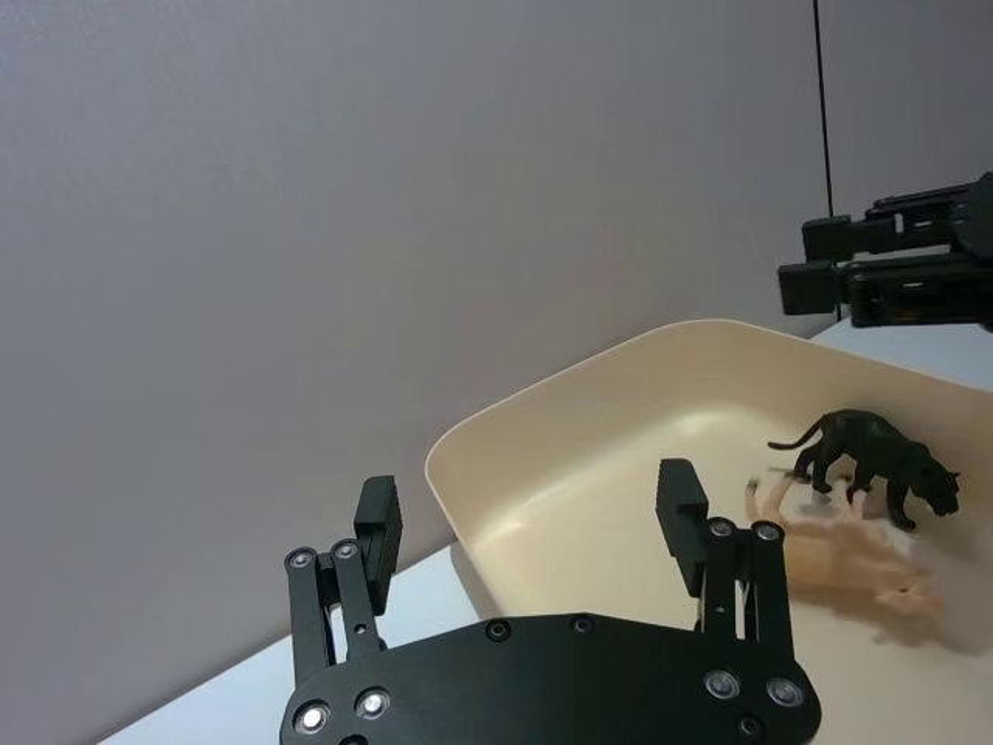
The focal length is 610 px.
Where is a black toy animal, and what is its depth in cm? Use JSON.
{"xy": [885, 453], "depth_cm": 32.9}
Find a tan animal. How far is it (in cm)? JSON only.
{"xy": [846, 554], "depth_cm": 29.4}
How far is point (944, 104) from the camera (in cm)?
54.4
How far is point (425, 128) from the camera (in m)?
0.349
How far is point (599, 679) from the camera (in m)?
0.111
